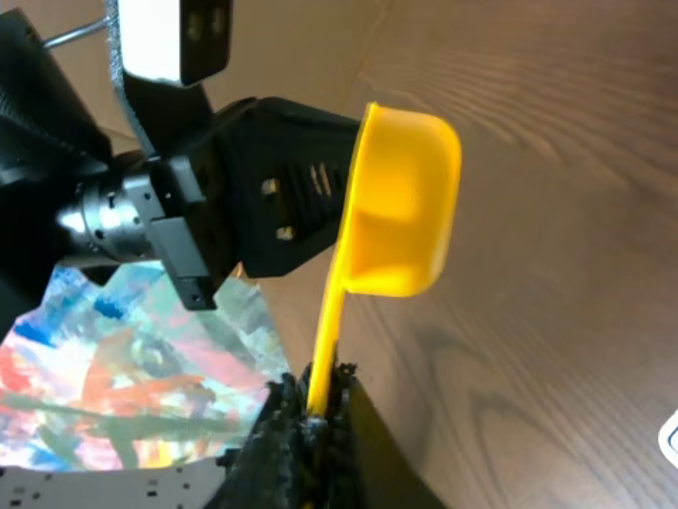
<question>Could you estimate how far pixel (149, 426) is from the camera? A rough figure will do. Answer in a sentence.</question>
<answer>The camera sees pixel (149, 426) at a depth of 110 centimetres.</answer>
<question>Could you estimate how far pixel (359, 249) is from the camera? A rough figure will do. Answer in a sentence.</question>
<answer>The camera sees pixel (359, 249) at a depth of 11 centimetres.</answer>
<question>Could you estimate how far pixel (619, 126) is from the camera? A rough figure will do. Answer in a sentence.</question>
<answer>The camera sees pixel (619, 126) at a depth of 38 centimetres.</answer>
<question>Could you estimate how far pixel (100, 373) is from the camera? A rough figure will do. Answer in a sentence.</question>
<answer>The camera sees pixel (100, 373) at a depth of 99 centimetres.</answer>
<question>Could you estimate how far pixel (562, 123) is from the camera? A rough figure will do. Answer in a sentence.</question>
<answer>The camera sees pixel (562, 123) at a depth of 43 centimetres.</answer>
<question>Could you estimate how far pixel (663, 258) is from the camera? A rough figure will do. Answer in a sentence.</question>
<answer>The camera sees pixel (663, 258) at a depth of 33 centimetres.</answer>
